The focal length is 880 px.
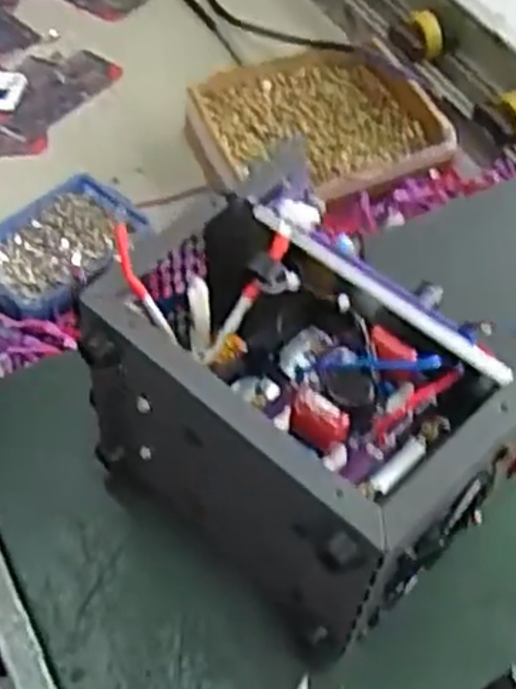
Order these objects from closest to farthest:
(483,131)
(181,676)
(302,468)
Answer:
(302,468) → (181,676) → (483,131)

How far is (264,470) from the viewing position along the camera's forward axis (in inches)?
16.56

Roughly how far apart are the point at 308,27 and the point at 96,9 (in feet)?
0.882

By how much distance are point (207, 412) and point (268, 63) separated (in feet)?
2.009

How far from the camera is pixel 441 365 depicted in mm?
460

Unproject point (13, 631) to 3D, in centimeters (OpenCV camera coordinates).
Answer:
(-14.7, 17.2, 50.9)

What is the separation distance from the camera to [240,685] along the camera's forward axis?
488 mm

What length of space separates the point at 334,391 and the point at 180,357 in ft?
0.259

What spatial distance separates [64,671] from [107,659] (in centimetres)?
2.5

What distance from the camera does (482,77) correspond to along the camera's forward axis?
92.3 cm

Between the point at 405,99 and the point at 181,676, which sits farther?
the point at 405,99

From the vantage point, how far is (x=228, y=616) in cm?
51.1

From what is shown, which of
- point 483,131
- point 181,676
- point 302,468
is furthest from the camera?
point 483,131

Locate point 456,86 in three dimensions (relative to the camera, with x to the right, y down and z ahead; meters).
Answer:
(0.197, -0.255, 0.934)

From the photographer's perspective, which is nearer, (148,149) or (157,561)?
(157,561)

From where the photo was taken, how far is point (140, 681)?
489 mm

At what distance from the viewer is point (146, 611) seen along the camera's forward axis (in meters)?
0.516

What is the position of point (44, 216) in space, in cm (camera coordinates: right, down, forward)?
(-19.1, -11.3, 79.2)

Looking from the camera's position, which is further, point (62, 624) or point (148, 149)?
point (148, 149)

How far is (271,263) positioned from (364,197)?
0.393 meters

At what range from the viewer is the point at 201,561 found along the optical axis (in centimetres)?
53.4

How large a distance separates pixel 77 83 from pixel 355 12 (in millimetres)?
320

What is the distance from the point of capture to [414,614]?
1.691 feet
